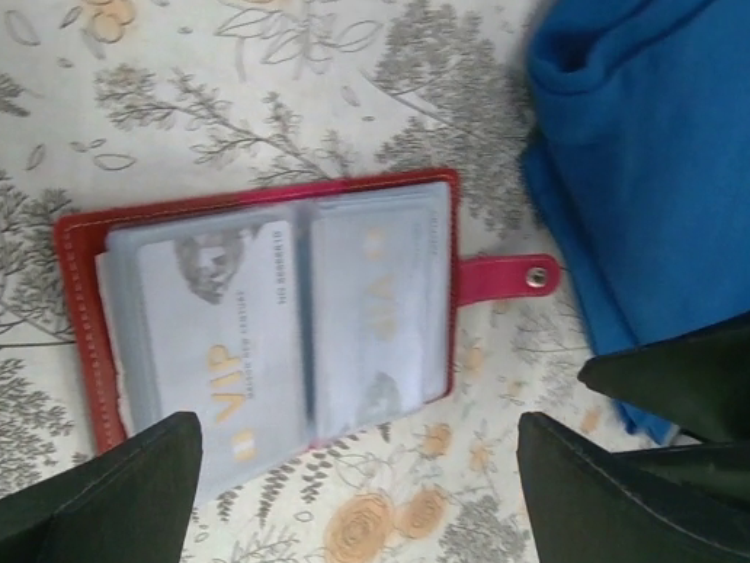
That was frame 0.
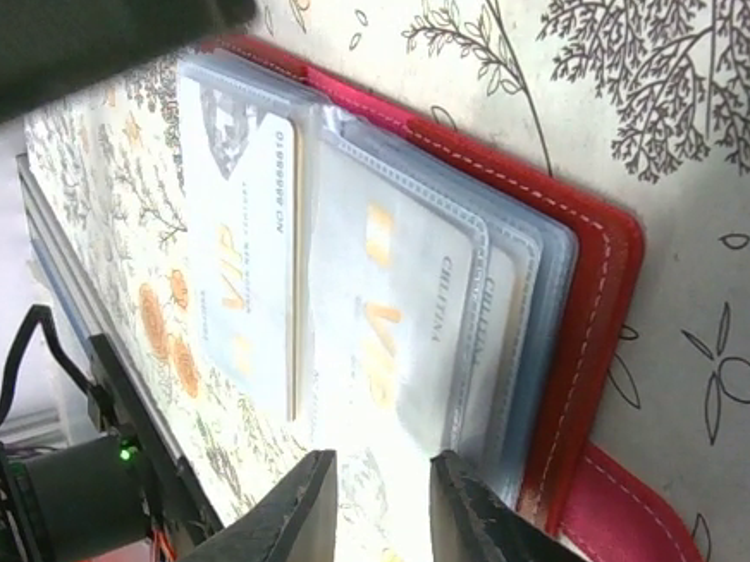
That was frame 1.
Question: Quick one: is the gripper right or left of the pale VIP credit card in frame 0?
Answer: Right.

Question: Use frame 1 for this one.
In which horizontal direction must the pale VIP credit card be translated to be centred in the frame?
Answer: Right.

